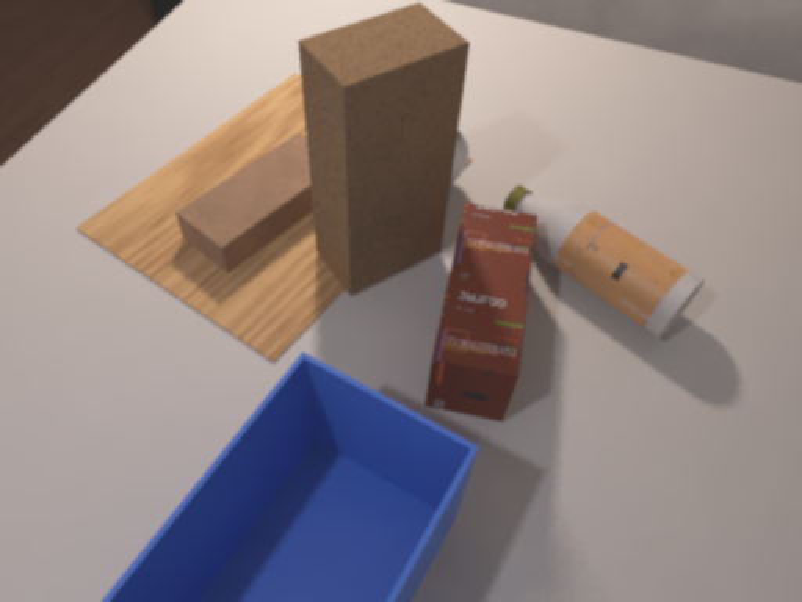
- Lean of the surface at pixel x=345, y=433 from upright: 0 deg
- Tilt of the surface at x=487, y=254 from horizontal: 0 deg
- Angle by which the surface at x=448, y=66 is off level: 90 deg
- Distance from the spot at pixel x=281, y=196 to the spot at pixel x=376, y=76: 23cm
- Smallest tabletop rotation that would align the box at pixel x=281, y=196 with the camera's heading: 37 deg
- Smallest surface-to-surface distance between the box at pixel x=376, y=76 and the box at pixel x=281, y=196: 4cm
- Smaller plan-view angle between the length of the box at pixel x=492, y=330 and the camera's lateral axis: 78 deg
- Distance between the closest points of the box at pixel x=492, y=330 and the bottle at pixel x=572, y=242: 1cm
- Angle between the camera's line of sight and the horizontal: 53 deg
